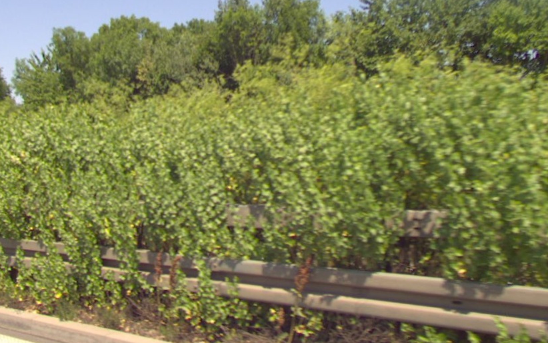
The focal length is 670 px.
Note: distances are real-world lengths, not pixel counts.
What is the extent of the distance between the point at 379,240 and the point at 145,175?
8.00 ft

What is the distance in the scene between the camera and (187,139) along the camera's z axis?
241 inches

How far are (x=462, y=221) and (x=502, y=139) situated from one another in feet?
1.86

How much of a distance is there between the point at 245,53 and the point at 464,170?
3452cm

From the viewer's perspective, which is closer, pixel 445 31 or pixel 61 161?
pixel 61 161

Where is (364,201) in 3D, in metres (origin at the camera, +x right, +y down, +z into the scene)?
(0.61, 0.20, 4.79)

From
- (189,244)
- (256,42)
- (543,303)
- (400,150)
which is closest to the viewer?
(543,303)

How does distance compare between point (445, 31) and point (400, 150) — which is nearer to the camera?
point (400, 150)

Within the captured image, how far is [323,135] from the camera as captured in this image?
5350mm

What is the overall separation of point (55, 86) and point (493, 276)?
4490 centimetres

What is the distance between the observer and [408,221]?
4.63 metres

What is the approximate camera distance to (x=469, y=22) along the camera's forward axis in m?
32.3

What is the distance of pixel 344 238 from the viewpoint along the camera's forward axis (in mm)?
4846

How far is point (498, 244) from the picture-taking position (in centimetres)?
420

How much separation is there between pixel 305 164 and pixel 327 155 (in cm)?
20

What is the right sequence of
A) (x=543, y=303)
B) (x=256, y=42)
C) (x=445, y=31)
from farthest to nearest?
(x=256, y=42) > (x=445, y=31) > (x=543, y=303)

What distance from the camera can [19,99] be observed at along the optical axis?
50.3 metres

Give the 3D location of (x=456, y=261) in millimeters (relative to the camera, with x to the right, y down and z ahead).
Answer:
(1135, 554, 4454)

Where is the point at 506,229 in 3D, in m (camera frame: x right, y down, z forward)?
(1.37, 0.34, 4.24)

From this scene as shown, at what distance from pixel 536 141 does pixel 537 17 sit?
27950 mm

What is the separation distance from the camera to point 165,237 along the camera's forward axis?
5565 millimetres

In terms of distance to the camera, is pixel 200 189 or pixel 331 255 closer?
pixel 331 255

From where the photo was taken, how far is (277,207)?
6.02 meters
